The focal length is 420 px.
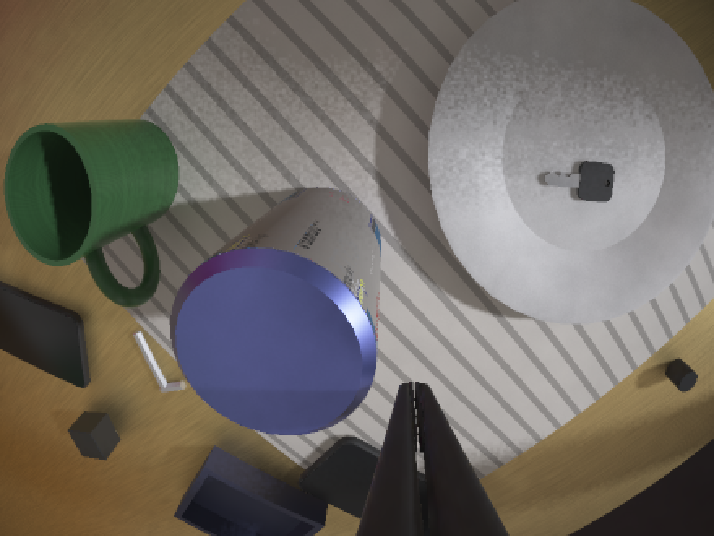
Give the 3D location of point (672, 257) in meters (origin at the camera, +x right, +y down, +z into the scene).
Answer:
(0.193, -0.005, 0.207)

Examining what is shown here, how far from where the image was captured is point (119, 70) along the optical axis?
0.208 metres

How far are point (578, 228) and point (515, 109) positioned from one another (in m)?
0.077

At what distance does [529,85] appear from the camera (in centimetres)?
19.3

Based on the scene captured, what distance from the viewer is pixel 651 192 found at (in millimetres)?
205

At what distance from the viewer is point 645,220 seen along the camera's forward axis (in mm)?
211

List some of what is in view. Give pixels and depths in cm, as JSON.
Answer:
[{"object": "mug", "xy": [119, 194], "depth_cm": 16.8}, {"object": "tray", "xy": [247, 514], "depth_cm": 31.8}, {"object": "plate", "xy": [563, 116], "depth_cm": 19.7}, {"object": "cap", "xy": [680, 376], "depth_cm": 23.2}, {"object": "hex key", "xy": [154, 366], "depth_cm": 26.8}, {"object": "can", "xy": [286, 315], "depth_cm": 11.4}]

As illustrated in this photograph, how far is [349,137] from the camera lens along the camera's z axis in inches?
8.43

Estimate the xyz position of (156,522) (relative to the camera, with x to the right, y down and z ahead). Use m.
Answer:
(-0.210, 0.260, 0.345)

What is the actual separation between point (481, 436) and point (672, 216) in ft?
0.645

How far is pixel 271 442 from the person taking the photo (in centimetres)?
28.7

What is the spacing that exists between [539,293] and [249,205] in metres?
0.171

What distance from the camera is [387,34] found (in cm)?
19.5

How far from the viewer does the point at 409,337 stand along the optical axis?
25.0 cm

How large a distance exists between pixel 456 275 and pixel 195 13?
21.4cm
